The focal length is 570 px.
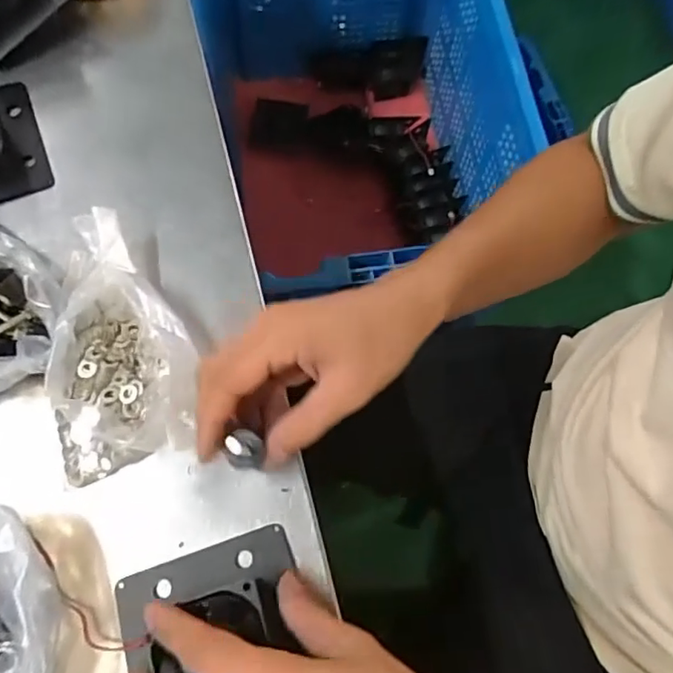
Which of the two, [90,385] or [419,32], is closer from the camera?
[90,385]

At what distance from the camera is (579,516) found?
444 mm

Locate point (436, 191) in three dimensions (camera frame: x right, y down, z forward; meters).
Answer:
(0.151, -0.220, 0.859)

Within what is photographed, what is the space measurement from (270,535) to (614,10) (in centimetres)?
162.9

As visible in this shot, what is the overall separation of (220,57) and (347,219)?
0.358m

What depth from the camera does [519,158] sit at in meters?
0.680

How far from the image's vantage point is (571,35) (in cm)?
147.5

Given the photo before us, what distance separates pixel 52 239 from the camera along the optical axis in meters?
0.383

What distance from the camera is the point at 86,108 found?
426 millimetres

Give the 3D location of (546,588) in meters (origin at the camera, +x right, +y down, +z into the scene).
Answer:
(0.208, 0.250, 0.562)

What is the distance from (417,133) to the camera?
895 millimetres

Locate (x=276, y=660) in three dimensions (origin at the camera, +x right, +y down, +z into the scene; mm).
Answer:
(-26, 141, 246)

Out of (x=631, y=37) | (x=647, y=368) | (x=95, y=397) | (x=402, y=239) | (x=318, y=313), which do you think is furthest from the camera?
(x=631, y=37)

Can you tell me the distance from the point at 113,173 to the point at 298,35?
25.90 inches

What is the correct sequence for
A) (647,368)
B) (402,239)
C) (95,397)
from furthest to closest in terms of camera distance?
(402,239), (647,368), (95,397)

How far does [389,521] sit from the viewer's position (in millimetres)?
645

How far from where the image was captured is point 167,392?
321 millimetres

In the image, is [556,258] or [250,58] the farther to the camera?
[250,58]

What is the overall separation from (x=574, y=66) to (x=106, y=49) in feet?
4.610

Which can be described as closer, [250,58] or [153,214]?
[153,214]

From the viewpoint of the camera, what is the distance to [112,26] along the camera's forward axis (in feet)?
1.550

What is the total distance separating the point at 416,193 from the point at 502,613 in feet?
1.891

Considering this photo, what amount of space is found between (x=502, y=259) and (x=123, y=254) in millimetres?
239
